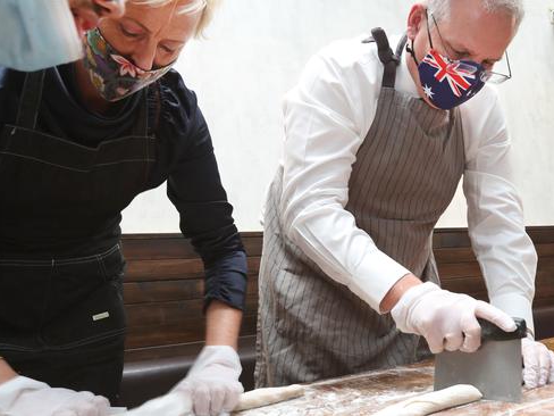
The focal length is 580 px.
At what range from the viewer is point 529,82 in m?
4.56

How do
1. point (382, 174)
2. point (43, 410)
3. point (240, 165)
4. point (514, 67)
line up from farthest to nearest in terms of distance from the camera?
point (514, 67) > point (240, 165) > point (382, 174) > point (43, 410)

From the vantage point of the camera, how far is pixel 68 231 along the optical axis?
1.12 m

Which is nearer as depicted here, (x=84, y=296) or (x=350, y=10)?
(x=84, y=296)

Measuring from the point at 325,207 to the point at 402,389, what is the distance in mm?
417

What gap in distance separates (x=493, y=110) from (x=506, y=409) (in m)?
0.87

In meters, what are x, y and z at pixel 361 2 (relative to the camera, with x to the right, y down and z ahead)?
(0.55, -1.34, 3.75)

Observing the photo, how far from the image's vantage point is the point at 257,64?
3278 millimetres

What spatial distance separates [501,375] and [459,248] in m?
2.88

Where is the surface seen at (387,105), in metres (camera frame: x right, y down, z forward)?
(0.28, -0.26, 1.42)

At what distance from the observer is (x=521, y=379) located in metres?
1.09

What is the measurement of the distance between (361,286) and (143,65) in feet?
2.02

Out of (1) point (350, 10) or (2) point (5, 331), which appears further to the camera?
(1) point (350, 10)

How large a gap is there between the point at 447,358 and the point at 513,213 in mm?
602

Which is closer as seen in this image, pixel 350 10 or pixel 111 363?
pixel 111 363

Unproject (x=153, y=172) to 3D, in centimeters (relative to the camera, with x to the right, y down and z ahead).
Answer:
(-25, -7, 121)

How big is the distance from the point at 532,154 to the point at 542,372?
3.74 metres

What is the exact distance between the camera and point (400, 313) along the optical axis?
1160 mm

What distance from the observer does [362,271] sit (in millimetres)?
1205

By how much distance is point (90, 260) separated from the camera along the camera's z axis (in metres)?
1.19

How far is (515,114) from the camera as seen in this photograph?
14.6 feet

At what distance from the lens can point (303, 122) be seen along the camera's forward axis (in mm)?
1350

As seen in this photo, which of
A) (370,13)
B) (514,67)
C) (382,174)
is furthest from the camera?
(514,67)
